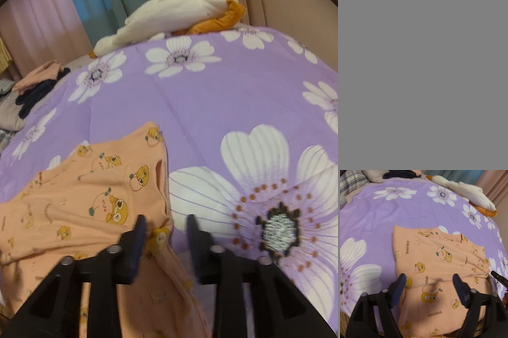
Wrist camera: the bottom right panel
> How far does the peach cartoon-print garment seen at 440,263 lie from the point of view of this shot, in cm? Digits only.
19.4
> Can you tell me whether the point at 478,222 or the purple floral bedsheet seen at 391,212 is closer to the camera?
purple floral bedsheet seen at 391,212
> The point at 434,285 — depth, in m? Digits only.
0.160
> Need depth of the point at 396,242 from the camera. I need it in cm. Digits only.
17.3
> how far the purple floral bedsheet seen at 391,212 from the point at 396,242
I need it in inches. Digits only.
5.5
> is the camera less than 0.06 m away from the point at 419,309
Nope.
